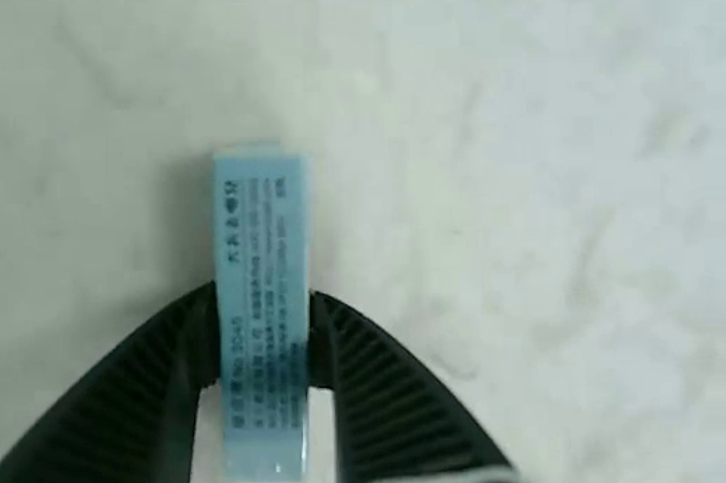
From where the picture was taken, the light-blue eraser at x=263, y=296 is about 12 centimeters away.
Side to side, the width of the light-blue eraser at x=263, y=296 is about 2 centimeters.
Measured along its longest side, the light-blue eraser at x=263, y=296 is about 7 centimeters.
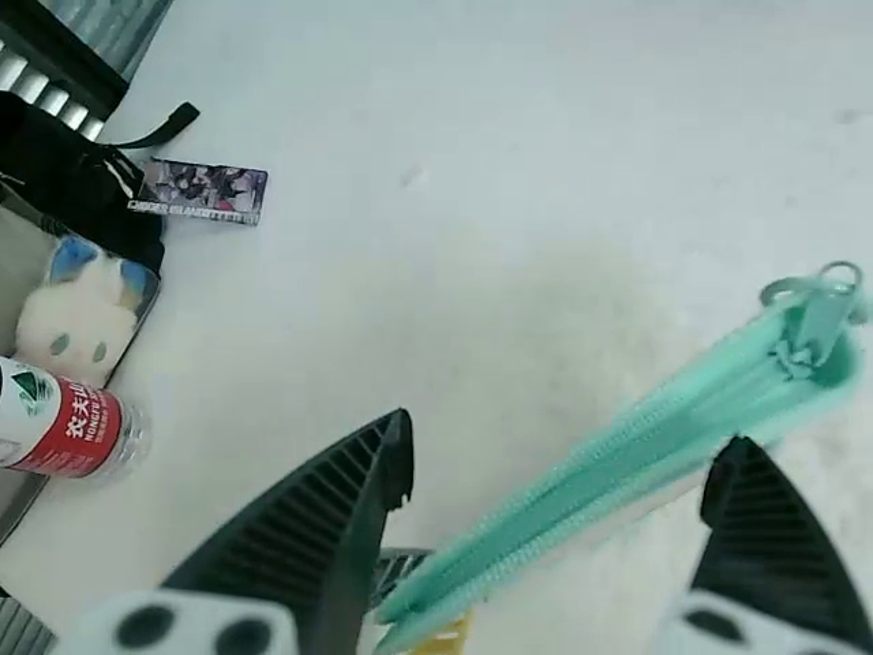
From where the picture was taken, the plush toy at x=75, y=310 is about 45 centimeters away.
